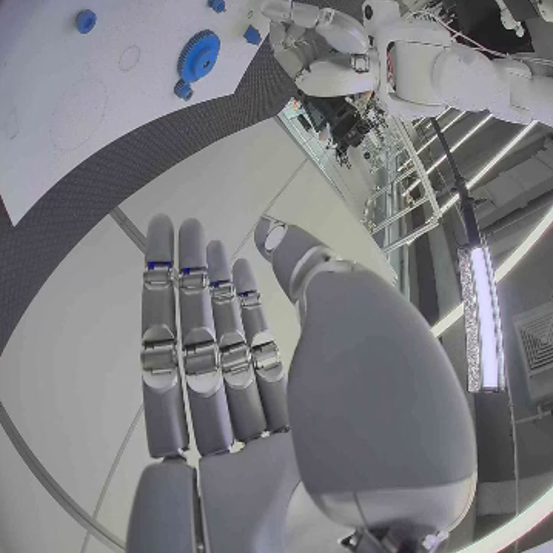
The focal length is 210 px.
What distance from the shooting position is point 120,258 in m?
0.885

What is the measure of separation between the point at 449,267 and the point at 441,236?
471mm

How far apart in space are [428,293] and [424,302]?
4.79 inches

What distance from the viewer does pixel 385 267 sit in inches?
53.56

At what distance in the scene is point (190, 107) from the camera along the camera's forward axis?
283mm

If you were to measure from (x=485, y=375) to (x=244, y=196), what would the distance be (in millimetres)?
1204

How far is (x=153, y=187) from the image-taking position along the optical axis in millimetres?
1009

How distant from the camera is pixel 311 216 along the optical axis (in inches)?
48.59

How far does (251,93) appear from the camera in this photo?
15.97 inches

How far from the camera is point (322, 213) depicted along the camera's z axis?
1254mm

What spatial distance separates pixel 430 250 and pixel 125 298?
335.1cm

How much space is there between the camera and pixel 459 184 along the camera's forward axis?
1.608 ft

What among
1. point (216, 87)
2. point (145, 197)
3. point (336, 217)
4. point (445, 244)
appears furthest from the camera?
point (445, 244)

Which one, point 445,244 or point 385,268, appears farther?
point 445,244

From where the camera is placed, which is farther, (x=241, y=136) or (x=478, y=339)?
(x=241, y=136)

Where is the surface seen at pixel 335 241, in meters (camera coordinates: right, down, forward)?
(0.361, -0.182, 1.261)

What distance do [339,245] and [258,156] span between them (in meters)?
0.660

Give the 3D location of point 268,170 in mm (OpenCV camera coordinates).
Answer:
(-54, -503, 1185)

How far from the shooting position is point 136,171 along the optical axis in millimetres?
281

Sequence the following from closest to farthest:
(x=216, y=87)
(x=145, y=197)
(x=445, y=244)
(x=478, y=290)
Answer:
(x=216, y=87) → (x=478, y=290) → (x=145, y=197) → (x=445, y=244)

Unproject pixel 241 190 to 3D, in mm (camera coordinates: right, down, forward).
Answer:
(-202, -388, 1139)

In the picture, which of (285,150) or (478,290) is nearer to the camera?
(478,290)

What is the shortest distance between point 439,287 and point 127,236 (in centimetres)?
306.8
